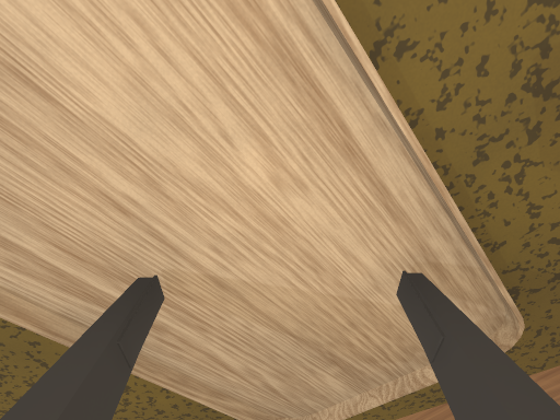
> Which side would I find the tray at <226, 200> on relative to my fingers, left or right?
I'm going with left.
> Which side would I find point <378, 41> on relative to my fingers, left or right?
I'm going with right.
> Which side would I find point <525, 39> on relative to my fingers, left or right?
I'm going with right.
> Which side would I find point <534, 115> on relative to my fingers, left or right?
I'm going with right.
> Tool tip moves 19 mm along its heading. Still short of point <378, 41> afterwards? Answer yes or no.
No.
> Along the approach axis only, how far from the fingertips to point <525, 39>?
About 0.01 m, forward only.
